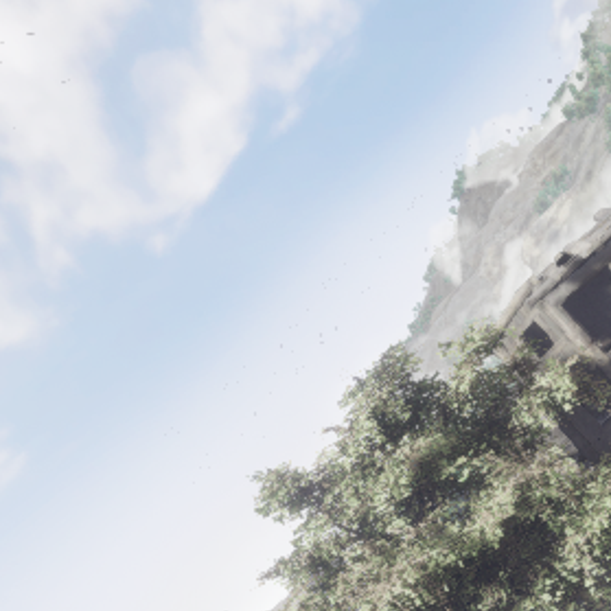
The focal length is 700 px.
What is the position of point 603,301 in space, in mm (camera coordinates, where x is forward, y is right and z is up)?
(22137, 9987, 163)

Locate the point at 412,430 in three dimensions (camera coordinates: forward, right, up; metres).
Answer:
(16.54, 2.64, -3.04)

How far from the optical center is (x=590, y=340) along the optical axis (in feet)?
66.2

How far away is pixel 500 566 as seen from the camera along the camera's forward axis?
13.8 meters

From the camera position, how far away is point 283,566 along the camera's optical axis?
15.9 meters

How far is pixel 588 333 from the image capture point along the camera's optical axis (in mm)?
20291

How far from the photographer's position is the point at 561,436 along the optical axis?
29.3m

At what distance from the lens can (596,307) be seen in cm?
2220

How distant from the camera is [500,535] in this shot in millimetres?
13318

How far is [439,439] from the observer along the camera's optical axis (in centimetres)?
1532

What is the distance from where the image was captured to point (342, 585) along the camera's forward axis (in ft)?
49.0
